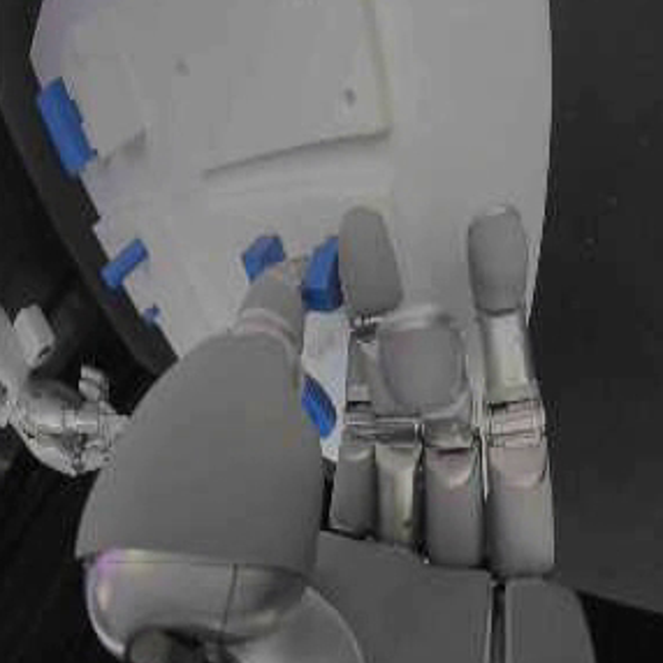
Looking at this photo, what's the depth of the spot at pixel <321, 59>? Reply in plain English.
From where the picture was taken, the spot at pixel <321, 59> is about 3.5 inches away.

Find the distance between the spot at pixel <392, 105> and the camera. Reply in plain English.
Along the camera's viewing axis, the spot at pixel <392, 105> is 3.7 inches out.

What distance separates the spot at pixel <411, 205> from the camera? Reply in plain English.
The camera sees the spot at pixel <411, 205> at a depth of 4.4 inches.

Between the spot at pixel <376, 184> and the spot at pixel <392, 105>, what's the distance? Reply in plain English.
The real-world distance between the spot at pixel <376, 184> and the spot at pixel <392, 105> is approximately 0.9 inches.

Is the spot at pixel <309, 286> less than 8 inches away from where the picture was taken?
Yes

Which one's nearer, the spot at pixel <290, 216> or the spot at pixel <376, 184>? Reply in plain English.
Of the spot at pixel <290, 216> and the spot at pixel <376, 184>, nearest the camera position is the spot at pixel <376, 184>.

